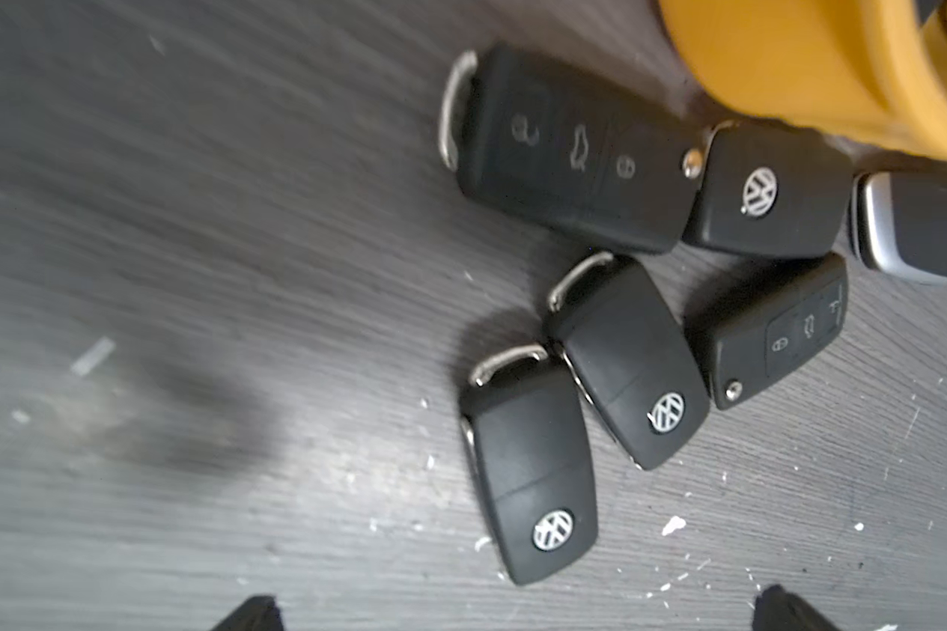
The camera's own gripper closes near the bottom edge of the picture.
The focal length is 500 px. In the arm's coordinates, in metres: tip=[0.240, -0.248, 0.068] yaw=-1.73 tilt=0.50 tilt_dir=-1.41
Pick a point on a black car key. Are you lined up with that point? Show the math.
Black car key: pixel (612, 328)
Going straight down, the gripper lands at: (423, 478)
Offset right in the picture ≈ 0.050 m
Offset up in the picture ≈ 0.039 m
Picture right, in the arm's axes = (cos(yaw), sin(yaw)) = (cos(-1.73), sin(-1.73)) = (-0.159, -0.987)
Picture up, in the arm's axes = (-sin(yaw), cos(yaw)) = (0.987, -0.159)
Move = offset right × picture right + offset up × picture up = 0.050 × (-0.159, -0.987) + 0.039 × (0.987, -0.159) = (0.031, -0.056) m
Target = tip + move = (0.240, -0.248) + (0.031, -0.056) = (0.271, -0.304) m
Length of the move = √(0.031² + (-0.056)²) = 0.064 m
Lined up (within 0.02 m)? 0.064 ≥ 0.02, so no
